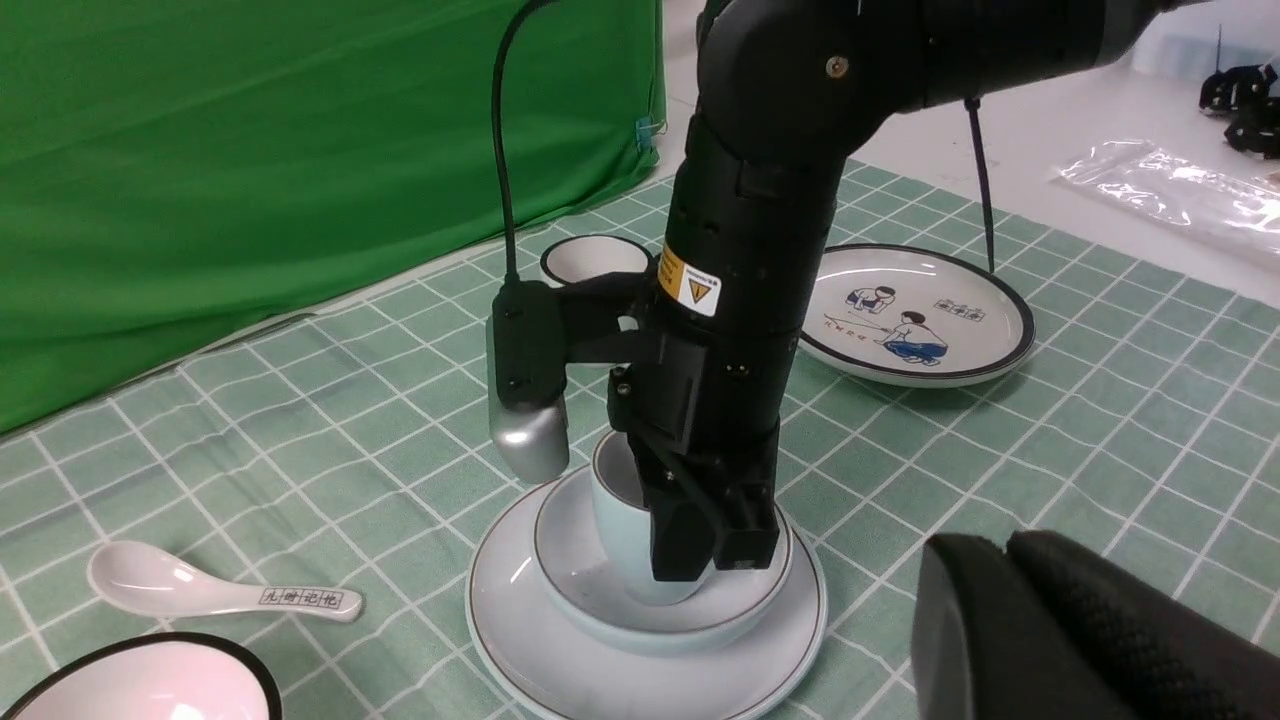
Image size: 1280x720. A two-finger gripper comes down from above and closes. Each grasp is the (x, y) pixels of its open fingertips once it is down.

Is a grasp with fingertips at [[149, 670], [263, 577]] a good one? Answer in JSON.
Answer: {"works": false, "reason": "misses"}

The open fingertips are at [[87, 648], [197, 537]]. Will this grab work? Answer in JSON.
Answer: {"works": true}

